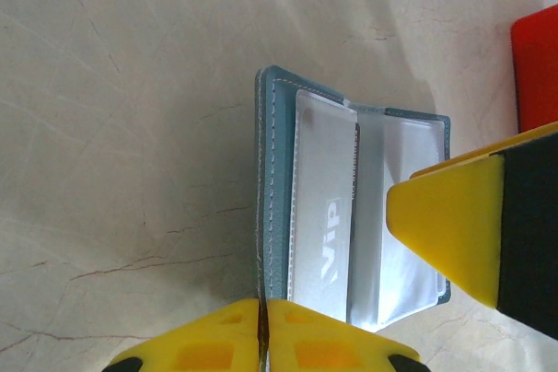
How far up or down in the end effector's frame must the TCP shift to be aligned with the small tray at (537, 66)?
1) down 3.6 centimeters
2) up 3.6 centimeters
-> 2
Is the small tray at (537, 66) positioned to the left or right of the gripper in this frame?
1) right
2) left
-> 1
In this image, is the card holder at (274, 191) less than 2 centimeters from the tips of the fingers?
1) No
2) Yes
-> 1
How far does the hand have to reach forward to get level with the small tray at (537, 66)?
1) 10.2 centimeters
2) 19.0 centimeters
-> 2
